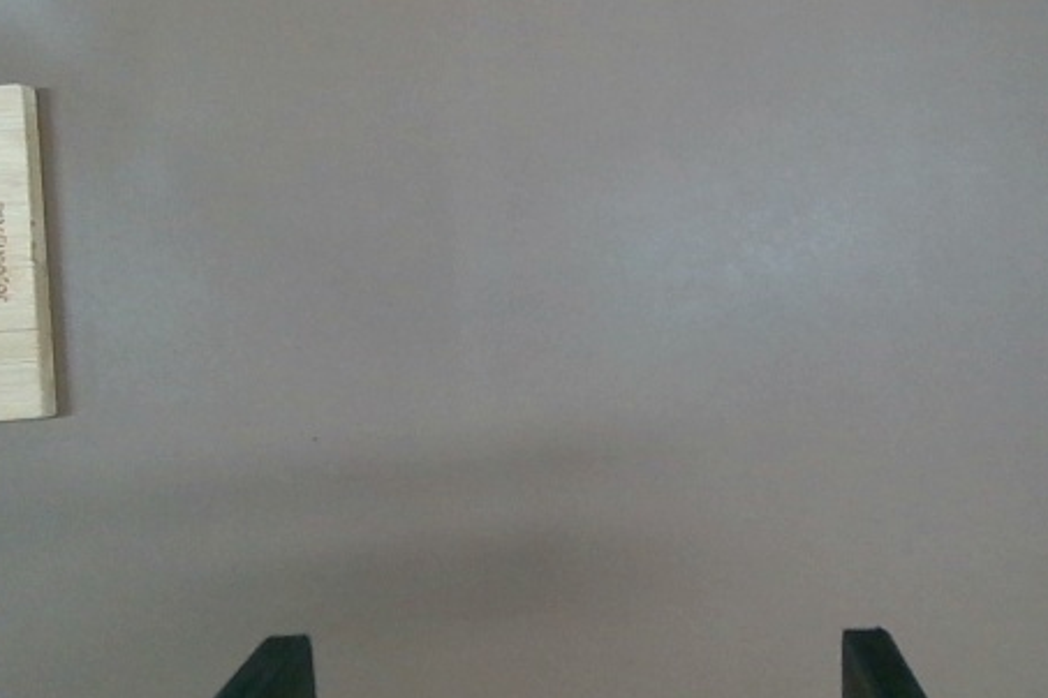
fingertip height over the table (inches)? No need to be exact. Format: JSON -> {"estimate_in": 19}
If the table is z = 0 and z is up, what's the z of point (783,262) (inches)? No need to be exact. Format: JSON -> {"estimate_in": 0}
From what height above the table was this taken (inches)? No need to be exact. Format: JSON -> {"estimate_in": 25}
